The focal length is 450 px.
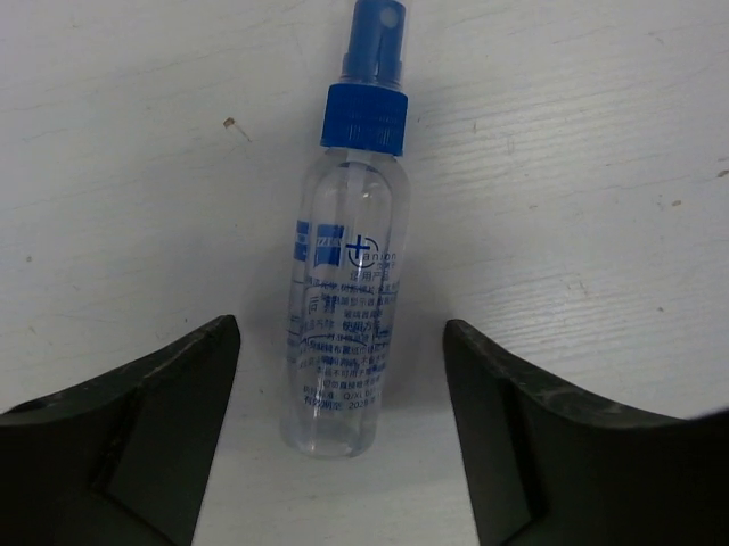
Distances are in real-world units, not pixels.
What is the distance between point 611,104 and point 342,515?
0.559 ft

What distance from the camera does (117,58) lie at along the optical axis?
0.14 m

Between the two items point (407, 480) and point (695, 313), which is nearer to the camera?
point (695, 313)

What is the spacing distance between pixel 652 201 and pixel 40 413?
0.16 meters

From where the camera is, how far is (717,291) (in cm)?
14.2

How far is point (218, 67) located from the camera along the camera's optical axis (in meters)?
0.14

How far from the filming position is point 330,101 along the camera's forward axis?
0.12 metres

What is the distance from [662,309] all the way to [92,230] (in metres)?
0.19

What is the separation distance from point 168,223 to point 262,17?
0.235ft

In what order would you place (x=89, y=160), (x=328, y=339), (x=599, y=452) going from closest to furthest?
1. (x=599, y=452)
2. (x=328, y=339)
3. (x=89, y=160)

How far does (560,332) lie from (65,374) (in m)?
0.18

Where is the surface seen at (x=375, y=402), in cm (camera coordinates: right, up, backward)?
(0.6, -3.9, -13.9)

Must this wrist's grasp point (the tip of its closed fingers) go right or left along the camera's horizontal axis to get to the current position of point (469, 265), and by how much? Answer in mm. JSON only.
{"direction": "right", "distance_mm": 42}

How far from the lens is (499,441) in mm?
92

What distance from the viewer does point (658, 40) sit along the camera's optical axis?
12.6 cm

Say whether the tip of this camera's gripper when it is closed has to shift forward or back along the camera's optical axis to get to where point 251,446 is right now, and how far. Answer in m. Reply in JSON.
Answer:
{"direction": "forward", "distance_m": 0.019}

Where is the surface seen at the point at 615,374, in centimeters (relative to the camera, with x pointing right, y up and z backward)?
(8.8, -3.3, -15.1)

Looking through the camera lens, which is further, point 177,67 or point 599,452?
point 177,67

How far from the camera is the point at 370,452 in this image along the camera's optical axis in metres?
0.17

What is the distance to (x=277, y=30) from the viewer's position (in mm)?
133

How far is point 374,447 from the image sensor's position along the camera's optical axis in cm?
16.4

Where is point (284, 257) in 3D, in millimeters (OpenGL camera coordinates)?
(-24, 7, -150)

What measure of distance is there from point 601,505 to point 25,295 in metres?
0.18

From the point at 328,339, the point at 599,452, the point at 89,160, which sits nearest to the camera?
the point at 599,452

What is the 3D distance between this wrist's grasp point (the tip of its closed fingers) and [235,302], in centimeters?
3.8

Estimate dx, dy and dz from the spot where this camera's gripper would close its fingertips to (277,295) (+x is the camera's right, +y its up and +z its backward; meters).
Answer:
(-0.021, 0.011, -0.004)
